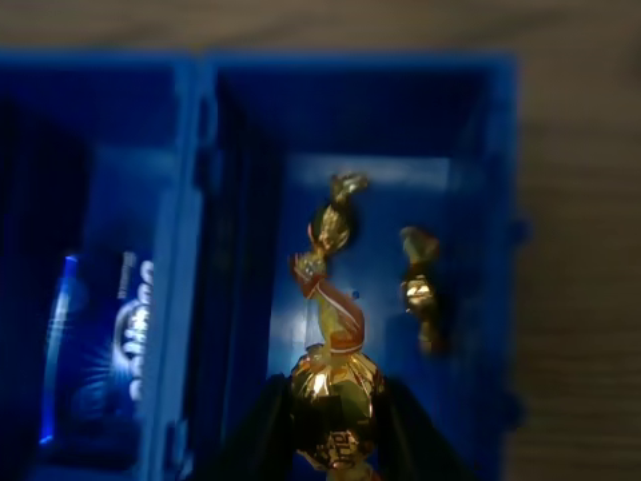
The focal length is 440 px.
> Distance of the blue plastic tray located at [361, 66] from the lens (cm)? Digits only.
13.5
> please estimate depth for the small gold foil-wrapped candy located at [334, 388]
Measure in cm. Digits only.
8.2
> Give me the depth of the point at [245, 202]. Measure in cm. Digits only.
16.8
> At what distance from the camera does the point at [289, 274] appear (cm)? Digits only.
20.7
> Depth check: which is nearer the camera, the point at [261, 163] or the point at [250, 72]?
point at [250, 72]
